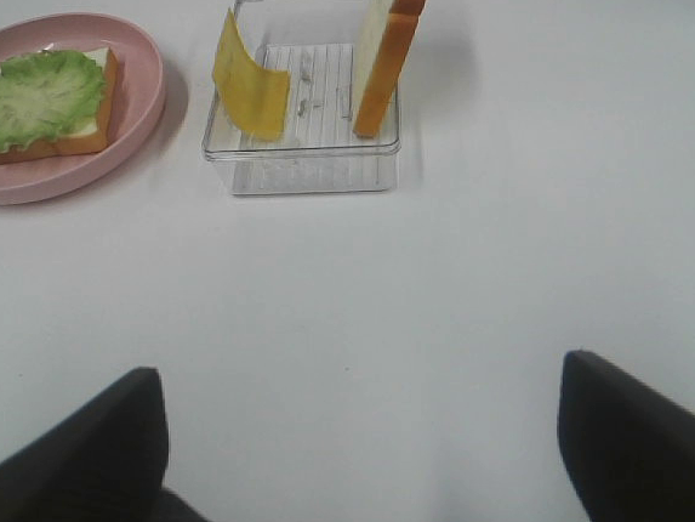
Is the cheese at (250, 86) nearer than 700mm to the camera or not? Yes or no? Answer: Yes.
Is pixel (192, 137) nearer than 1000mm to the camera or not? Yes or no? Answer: Yes.
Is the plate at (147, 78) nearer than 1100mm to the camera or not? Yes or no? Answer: Yes.
